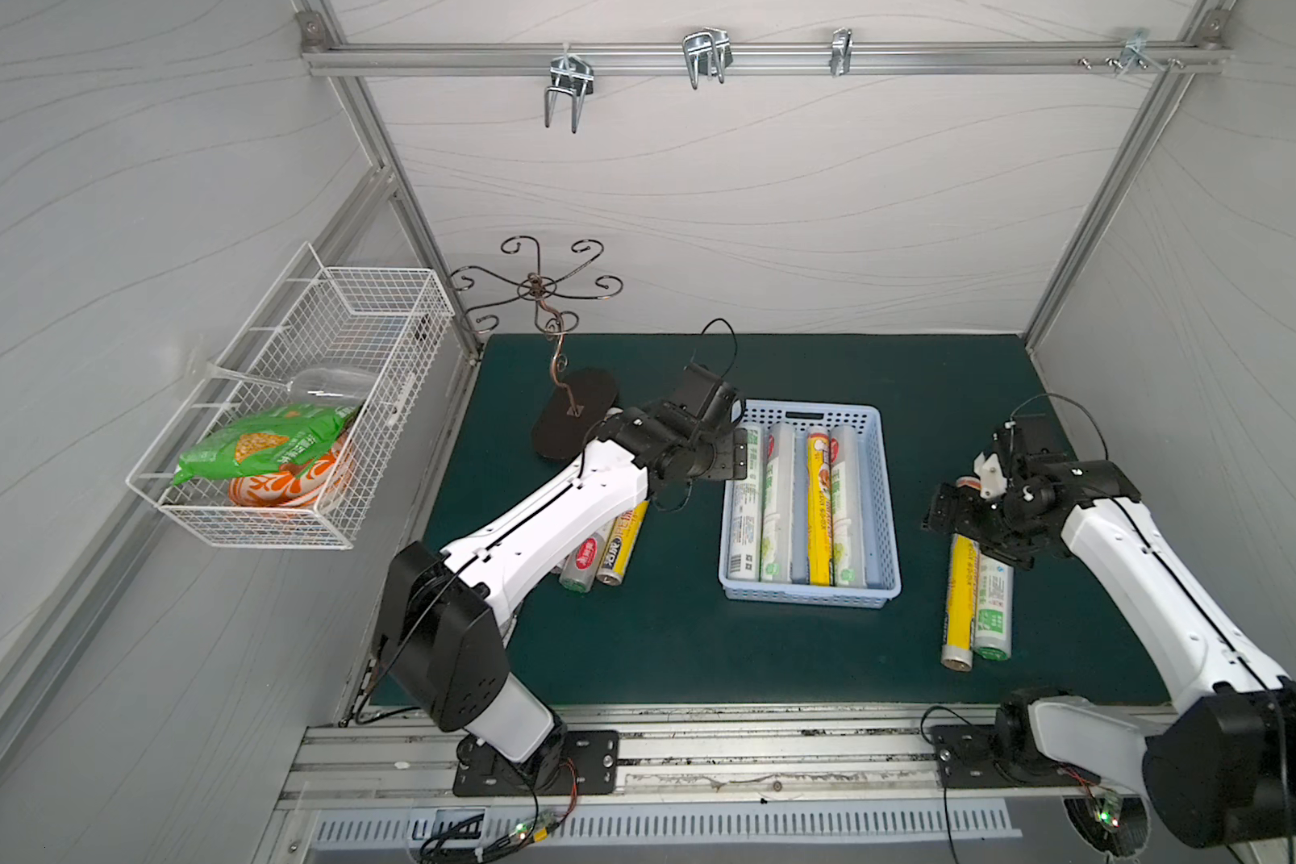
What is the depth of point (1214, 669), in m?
0.421
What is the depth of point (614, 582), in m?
0.885
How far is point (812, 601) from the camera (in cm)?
86.9
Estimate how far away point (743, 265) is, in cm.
114.2
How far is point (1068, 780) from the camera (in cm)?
73.5
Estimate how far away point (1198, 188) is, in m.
0.847
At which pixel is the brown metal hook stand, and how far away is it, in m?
(568, 277), 0.882 m
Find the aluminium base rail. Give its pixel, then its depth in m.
(658, 765), 0.756 m
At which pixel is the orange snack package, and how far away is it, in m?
(298, 486), 0.636 m
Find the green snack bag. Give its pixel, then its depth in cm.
(289, 440), 55.4 cm
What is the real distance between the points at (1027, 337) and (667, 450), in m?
0.995
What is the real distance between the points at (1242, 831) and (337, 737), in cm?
95.2
